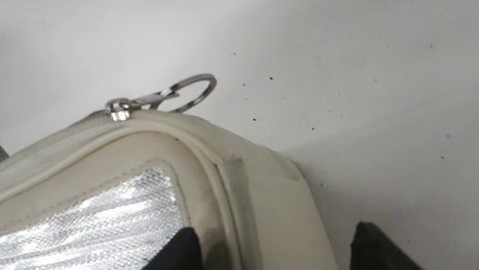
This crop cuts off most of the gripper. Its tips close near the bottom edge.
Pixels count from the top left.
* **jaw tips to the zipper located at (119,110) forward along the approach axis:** 33 mm
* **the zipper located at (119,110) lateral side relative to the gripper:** left
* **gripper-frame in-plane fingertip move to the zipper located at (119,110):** 49 mm to the left, 35 mm up
